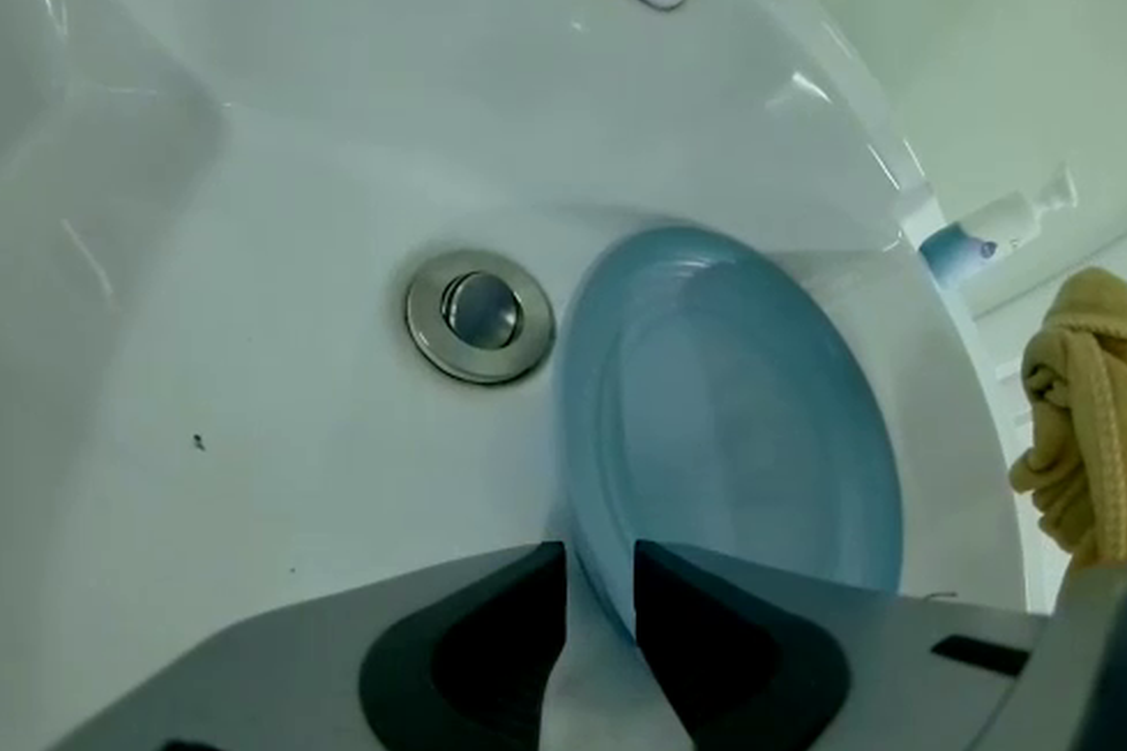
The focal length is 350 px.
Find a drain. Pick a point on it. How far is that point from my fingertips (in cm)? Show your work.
Where the fingertips would meet: pixel (619, 529), depth ~ 11.0 cm
Drain: pixel (478, 314), depth ~ 13.6 cm
Forward = object depth - fingertip depth = 13.6 - 11.0 = 2.6 cm
Right of the fingertips ~ -5.5 cm
Down from the fingertips ~ -7.6 cm
Distance = sqrt(forward**2 + right**2 + down**2) = sqrt(2.6**2 + (-5.5)**2 + (-7.6)**2) = 9.7 cm
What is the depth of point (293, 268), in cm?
10.0
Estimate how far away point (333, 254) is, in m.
0.110
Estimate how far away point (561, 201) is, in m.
0.163
